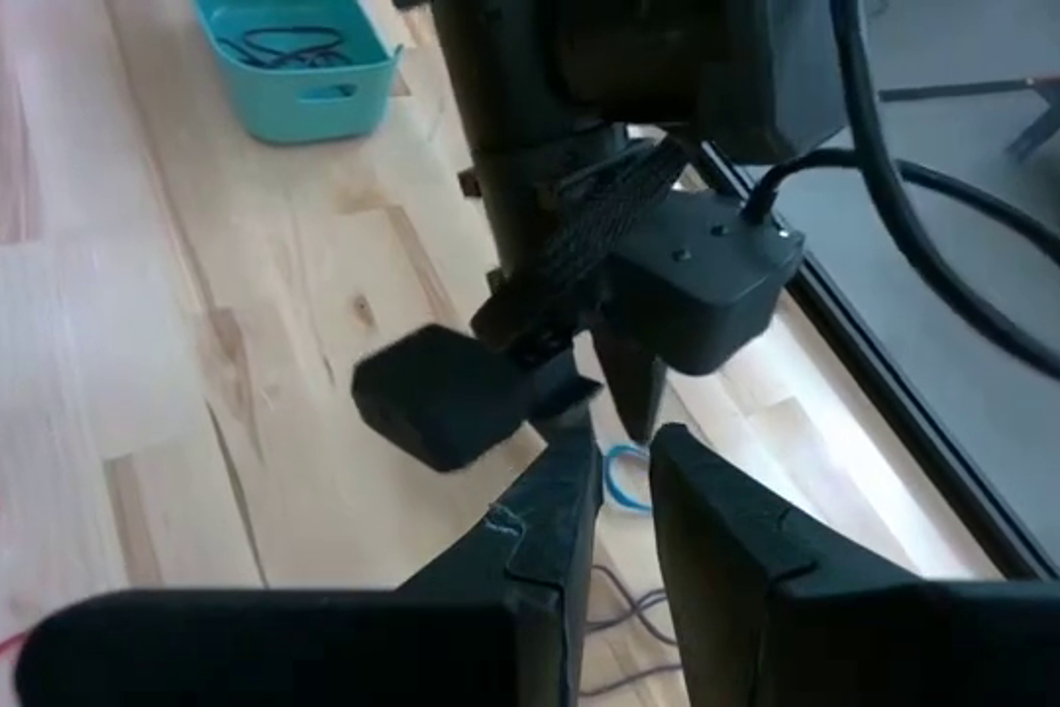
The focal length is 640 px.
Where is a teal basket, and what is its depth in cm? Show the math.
Location: (297, 79)
Edge pixels: (220, 72), (393, 72)
Size in the image = 393 − 220 = 173 px
Physical size ≈ 9.2 cm
Depth = focal length × physical size ÷ size in the image = 640 × 9.2 ÷ 173 = 34.0 cm
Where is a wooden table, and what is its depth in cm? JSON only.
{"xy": [85, 275], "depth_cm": 31.0}
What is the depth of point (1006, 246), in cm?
216.9
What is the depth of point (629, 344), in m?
0.278
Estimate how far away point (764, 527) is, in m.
0.070
